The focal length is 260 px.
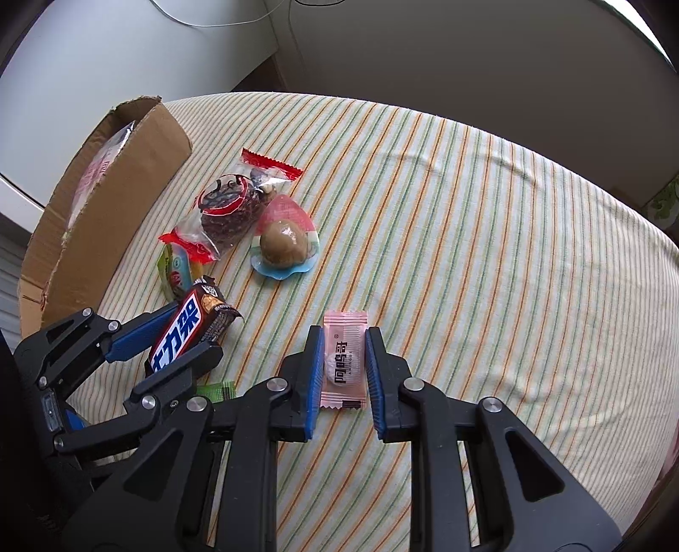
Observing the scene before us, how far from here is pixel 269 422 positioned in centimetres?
6.3

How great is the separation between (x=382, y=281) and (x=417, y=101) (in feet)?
1.85

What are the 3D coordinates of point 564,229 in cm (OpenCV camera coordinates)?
(15.1, -2.6, 12.7)

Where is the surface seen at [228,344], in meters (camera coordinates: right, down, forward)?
(-0.064, 0.043, 0.135)

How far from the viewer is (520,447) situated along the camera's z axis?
0.153 feet

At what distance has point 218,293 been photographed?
0.421 ft

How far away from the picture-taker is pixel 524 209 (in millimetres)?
136

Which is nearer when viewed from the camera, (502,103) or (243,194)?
(243,194)

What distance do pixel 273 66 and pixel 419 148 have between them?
64.3 centimetres

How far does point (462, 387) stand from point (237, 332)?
12.4 centimetres

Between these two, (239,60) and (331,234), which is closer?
(331,234)

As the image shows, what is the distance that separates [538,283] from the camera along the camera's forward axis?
0.12 m

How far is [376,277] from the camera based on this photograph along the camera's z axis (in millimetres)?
136

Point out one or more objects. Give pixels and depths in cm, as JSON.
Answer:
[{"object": "small pink candy sachet", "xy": [344, 361], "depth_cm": 12.0}]

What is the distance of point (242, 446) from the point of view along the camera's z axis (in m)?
0.05

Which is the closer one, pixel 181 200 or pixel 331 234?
pixel 331 234

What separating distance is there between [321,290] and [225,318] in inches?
2.05

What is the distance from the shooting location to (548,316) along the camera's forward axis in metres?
0.11
